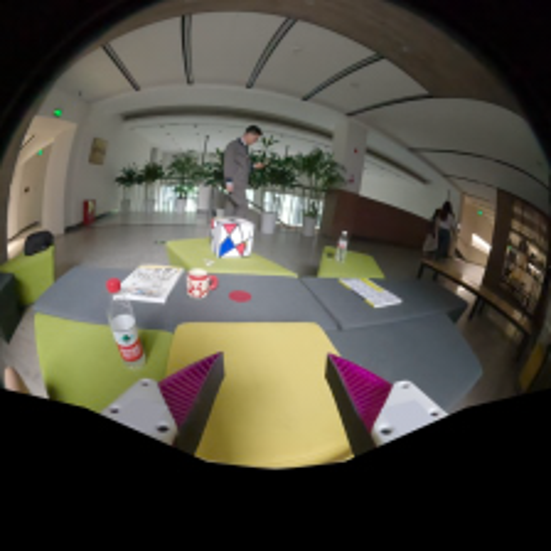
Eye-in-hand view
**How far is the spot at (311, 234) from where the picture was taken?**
4.66 m

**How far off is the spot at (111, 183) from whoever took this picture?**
4.59 m

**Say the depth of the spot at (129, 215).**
4.92 m

